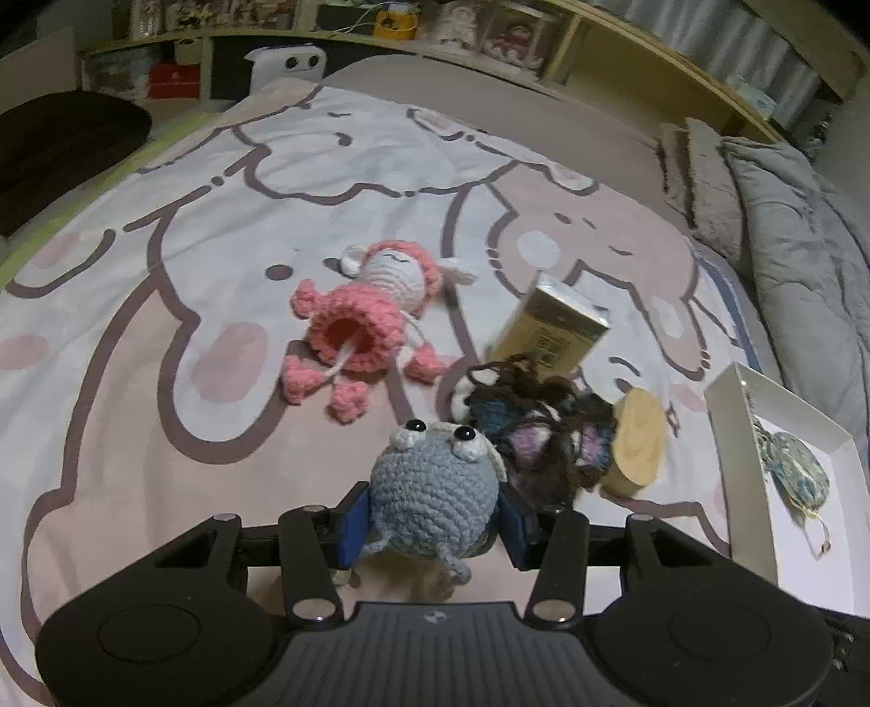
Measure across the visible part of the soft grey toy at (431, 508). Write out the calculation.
Physical span ≈ 4.7 cm
Endpoints: (422, 560), (448, 423)
Apparent span = √((448 - 422)² + (560 - 423)²) = 139 px
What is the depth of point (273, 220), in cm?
29.3
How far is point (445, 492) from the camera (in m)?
0.123
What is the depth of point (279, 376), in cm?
22.3
